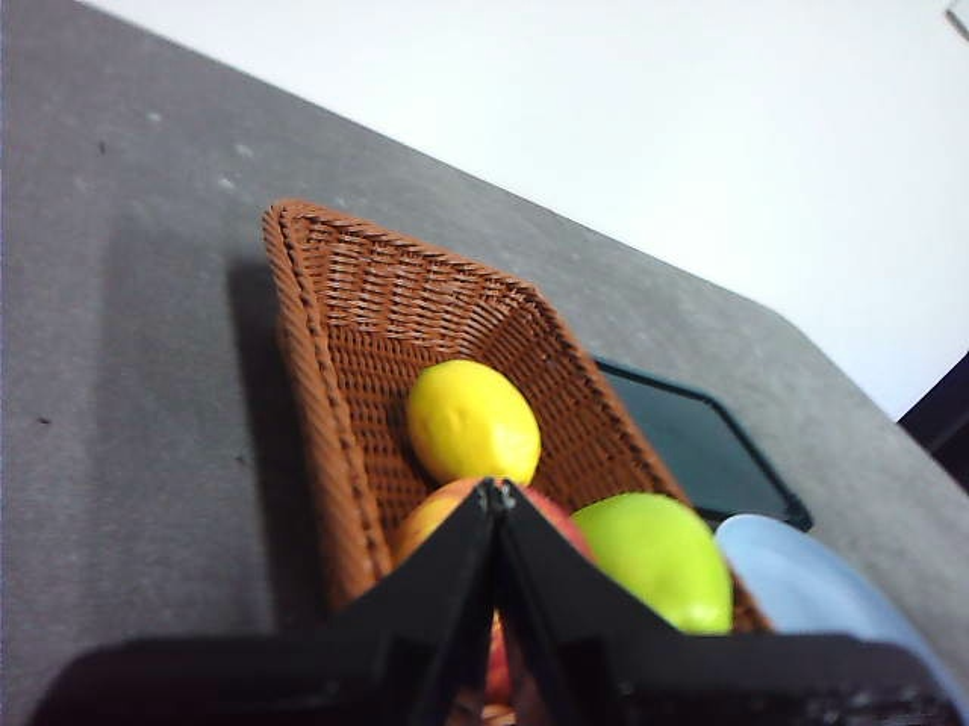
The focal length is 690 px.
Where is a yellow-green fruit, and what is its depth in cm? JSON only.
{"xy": [651, 543], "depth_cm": 26.4}
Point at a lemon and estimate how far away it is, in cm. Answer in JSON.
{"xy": [473, 427], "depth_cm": 30.2}
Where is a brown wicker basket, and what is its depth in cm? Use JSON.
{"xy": [379, 303], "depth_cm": 41.2}
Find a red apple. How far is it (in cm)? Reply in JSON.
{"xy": [405, 537], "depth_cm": 22.7}
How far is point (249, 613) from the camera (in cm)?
24.2
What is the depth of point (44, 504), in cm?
23.2
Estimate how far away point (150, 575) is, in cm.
23.4
